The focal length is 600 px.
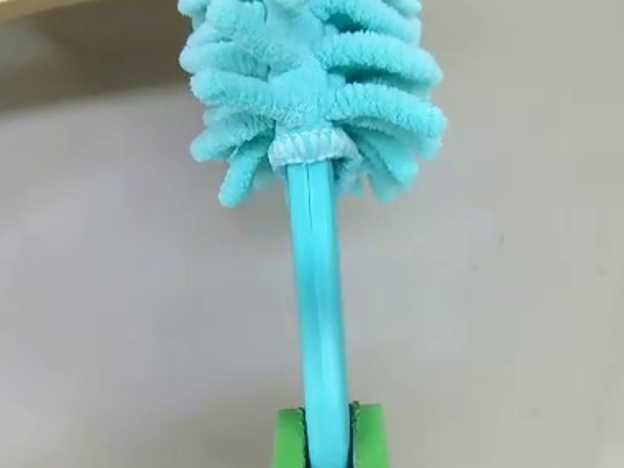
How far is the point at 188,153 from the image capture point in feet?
1.19

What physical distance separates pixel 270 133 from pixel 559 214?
0.30 metres

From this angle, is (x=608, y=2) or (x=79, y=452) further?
(x=608, y=2)

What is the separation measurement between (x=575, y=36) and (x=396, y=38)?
0.33 meters

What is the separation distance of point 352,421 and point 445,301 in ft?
0.81

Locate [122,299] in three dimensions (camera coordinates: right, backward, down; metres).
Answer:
(-0.115, -0.350, 0.039)

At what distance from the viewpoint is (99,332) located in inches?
13.64

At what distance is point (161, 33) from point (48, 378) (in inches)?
9.18

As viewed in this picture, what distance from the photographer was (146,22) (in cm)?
37.0

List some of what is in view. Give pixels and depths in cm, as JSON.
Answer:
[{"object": "fluffy teal duster", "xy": [307, 15], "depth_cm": 12.3}]

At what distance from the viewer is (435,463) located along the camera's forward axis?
13.98 inches

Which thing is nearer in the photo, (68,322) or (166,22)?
(68,322)

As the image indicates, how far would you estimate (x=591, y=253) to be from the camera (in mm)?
378

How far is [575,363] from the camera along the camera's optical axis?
37.0cm

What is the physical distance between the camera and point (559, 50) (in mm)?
391

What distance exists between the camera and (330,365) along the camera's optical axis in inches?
4.93

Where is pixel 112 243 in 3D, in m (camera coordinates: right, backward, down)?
(-0.122, -0.353, 0.005)
